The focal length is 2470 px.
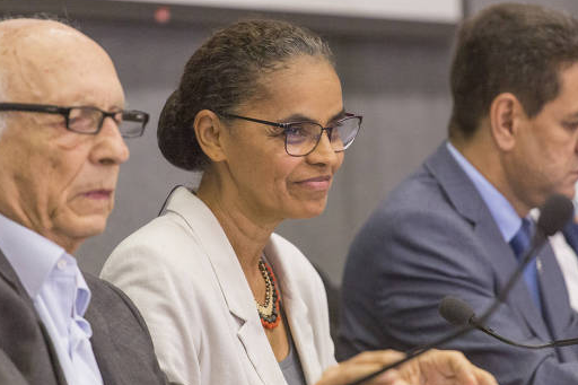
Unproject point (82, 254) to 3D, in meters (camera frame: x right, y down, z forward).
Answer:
(-0.52, 0.16, 6.28)

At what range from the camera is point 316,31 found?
8.04 metres

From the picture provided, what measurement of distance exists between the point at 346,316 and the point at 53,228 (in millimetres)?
2017

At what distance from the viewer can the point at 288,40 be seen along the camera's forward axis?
202 inches

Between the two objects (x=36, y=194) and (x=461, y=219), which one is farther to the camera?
(x=461, y=219)

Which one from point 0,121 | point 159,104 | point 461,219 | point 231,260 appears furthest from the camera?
point 159,104

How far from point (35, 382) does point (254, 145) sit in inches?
55.8

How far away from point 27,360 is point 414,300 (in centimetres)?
201

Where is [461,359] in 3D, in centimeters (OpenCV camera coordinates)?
(30, 29, 428)

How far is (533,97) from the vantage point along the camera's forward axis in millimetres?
6279

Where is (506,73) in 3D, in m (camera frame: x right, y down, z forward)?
(0.56, -0.30, 6.34)

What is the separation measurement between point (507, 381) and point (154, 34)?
2.18 metres

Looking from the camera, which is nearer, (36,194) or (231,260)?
(36,194)

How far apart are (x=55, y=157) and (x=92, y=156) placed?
3.7 inches

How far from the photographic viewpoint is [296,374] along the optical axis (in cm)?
513

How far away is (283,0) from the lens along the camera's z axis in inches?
306

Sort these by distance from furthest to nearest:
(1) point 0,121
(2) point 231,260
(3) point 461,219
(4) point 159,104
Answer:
1. (4) point 159,104
2. (3) point 461,219
3. (2) point 231,260
4. (1) point 0,121

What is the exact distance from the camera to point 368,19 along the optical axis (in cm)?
823

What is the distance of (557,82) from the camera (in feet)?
20.6

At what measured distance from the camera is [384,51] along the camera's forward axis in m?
8.53

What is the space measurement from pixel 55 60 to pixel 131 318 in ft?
1.88

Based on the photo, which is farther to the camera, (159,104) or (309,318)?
(159,104)

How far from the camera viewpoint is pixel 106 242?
245 inches
